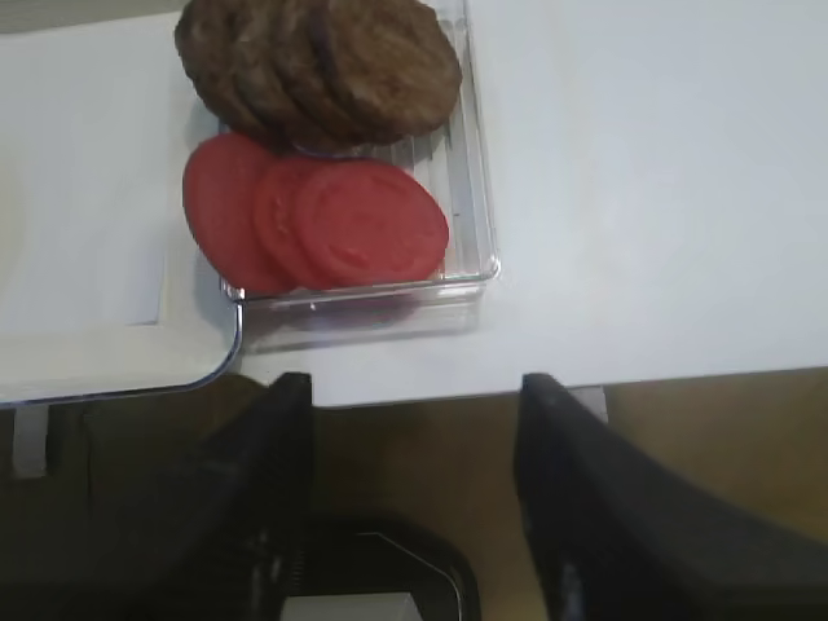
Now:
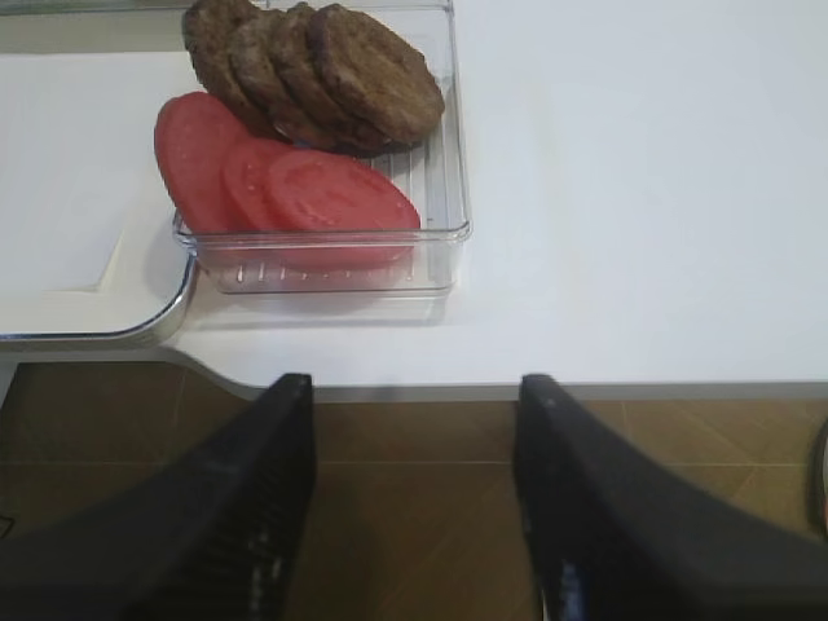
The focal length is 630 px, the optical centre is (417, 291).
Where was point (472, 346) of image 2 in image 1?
[505, 352]
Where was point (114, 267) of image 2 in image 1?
[167, 295]
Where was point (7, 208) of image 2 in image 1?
[51, 236]
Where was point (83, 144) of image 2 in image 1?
[102, 151]
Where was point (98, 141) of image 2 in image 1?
[116, 146]
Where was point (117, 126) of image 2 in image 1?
[129, 124]
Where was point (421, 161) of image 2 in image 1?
[441, 139]
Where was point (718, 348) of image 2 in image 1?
[735, 339]
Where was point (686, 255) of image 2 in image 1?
[711, 236]
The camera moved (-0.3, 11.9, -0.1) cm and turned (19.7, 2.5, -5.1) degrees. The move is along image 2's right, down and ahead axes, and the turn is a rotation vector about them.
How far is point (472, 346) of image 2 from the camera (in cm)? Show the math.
Match in image 1: (505, 352)
Lens distortion: small
With the camera's turn undone = (505, 352) rotated by (-19.7, -2.5, 5.1) degrees = (468, 594)
Shift in y = 594 - 346 = 248 px
Pixels from centre = 594 - 291 = 303 px
Depth = (focal length * move down - pixels from centre * move ahead) / shift = (630 * 11.9 - 303 * (-0.1)) / 248 = (7497 - (-30.3)) / 248 = 7527.3 / 248 = 30.4 cm
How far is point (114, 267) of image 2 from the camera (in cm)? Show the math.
Match in image 1: (167, 295)
Lens distortion: small
With the camera's turn undone = (167, 295) rotated by (-19.7, -2.5, 5.1) degrees = (109, 497)
Shift in y = 497 - 267 = 230 px
Pixels from centre = 497 - 291 = 206 px
Depth = (focal length * move down - pixels from centre * move ahead) / shift = (630 * 11.9 - 206 * (-0.1)) / 230 = (7497 - (-20.6)) / 230 = 7517.6 / 230 = 32.7 cm
